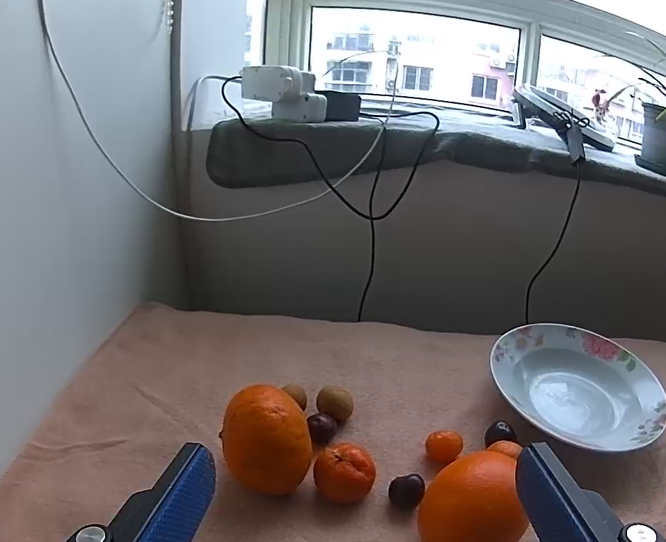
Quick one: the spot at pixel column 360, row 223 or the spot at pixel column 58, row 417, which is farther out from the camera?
The spot at pixel column 360, row 223 is the more distant one.

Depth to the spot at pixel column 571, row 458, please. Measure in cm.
Somewhere near 27.6 centimetres.

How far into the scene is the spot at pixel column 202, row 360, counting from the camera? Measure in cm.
Roughly 38.9 centimetres.

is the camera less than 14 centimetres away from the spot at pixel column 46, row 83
No

